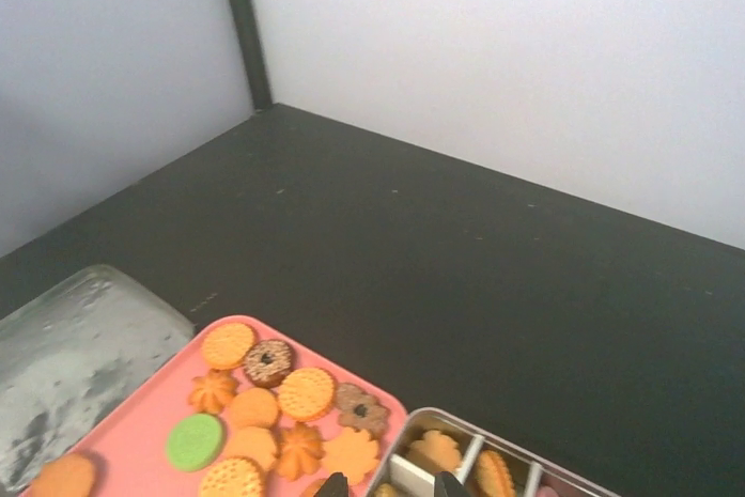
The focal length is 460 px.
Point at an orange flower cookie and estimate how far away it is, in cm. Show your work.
Position in the image: (353, 449)
Endpoints: (333, 472), (369, 435)
Span in the image = sqrt((369 - 333)**2 + (472 - 435)**2) = 52 px
Real span ~ 3.6 cm
Depth = focal length * real span / span in the image = 460 * 3.6 / 52 = 31.8 cm
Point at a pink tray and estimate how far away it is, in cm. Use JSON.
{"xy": [126, 440], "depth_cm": 36.4}
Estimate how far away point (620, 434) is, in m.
0.355
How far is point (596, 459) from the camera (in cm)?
34.2
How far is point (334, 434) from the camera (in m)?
0.360
